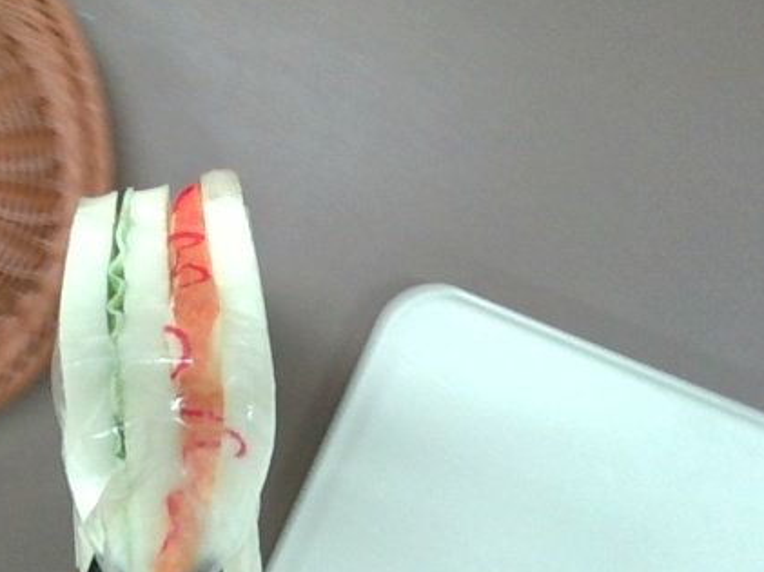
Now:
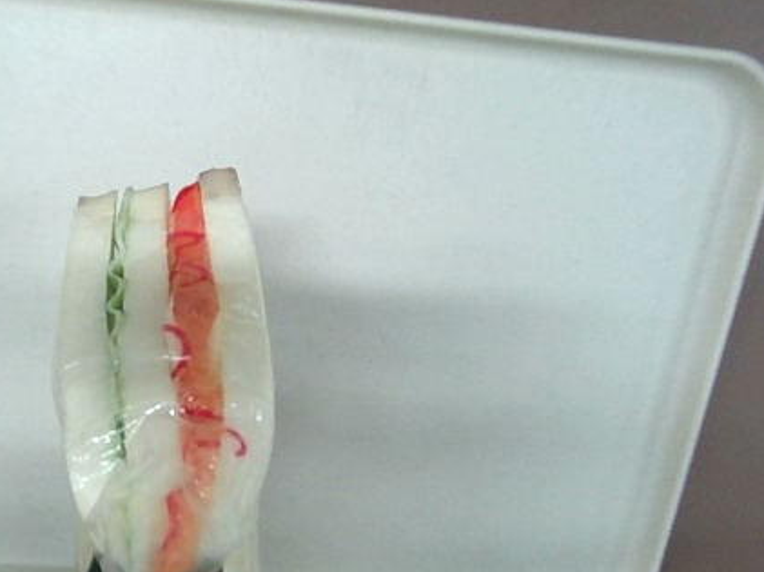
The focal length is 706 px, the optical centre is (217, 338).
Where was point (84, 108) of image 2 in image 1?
[531, 400]
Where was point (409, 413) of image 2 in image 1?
out of view
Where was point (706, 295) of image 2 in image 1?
out of view
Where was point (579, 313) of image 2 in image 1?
out of view
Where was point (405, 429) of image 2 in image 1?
out of view
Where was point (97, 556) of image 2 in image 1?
on the gripper
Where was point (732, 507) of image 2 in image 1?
out of view
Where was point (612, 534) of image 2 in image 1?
out of view
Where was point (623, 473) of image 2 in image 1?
out of view
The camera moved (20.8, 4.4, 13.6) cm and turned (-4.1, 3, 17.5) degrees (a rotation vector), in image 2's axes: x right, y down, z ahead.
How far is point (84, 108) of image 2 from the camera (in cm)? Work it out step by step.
Same point in image 1: (531, 400)
Lens distortion: small
With the camera's turn undone = (531, 400) rotated by (4.1, -3, -17.5) degrees = (485, 260)
Shift in x = 485 - 84 = 401 px
Pixels from centre = 485 - 217 = 268 px
Depth = (focal length · move right - pixels from centre · move ahead) / shift = (706 · 20.8 - 268 · 13.6) / 401 = (14684.8 - 3644.8) / 401 = 11040 / 401 = 27.5 cm
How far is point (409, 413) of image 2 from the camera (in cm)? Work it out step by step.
Same point in image 1: out of view, so can't triangulate
Depth by eye ≈ 31.3 cm
